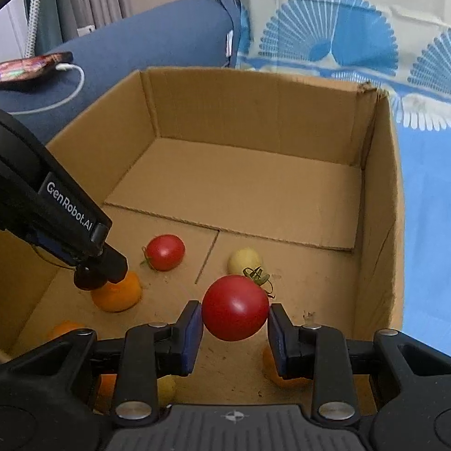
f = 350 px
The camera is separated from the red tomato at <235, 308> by 135 mm.
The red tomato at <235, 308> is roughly 27 mm across.
